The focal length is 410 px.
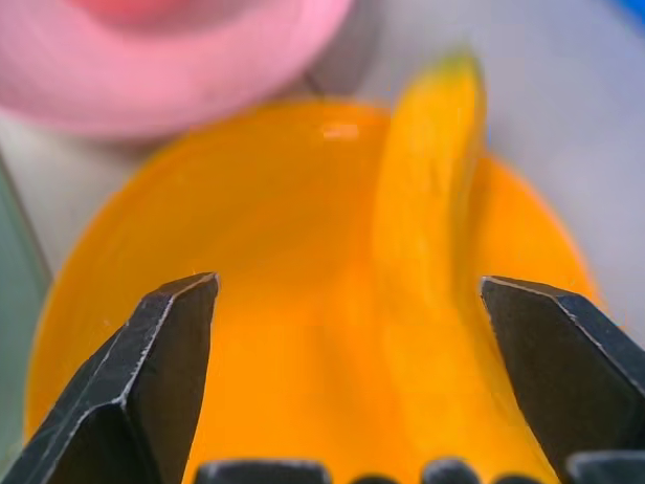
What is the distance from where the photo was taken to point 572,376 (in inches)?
2.80

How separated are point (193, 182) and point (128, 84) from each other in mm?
64

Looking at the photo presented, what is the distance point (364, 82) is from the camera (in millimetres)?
210

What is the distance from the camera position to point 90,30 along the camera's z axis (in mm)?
188

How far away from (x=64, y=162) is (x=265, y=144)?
88 millimetres

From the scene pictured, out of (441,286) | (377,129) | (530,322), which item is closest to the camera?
(530,322)

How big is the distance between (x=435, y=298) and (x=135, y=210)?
0.112 meters

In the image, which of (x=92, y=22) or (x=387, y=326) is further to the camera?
(x=92, y=22)

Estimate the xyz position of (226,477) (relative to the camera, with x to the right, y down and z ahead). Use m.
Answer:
(-0.012, 0.031, 0.053)

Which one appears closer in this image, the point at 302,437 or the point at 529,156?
the point at 302,437

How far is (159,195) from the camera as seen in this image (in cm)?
15.6

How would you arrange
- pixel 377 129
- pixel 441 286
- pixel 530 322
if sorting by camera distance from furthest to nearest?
pixel 377 129
pixel 441 286
pixel 530 322

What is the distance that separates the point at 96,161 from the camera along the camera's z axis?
0.175 meters

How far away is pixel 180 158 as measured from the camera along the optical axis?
15.7 cm

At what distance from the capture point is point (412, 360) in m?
0.139

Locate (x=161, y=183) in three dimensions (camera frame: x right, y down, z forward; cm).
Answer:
(-6.1, -2.2, 15.5)

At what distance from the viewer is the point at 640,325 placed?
195mm

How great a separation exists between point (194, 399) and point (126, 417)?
0.024 m

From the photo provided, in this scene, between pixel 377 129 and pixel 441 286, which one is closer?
pixel 441 286

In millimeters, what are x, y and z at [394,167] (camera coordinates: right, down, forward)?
(27, -28, 156)

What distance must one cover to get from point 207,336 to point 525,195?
150 millimetres

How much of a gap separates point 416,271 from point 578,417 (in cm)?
7.9

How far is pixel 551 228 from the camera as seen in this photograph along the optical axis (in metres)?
0.179
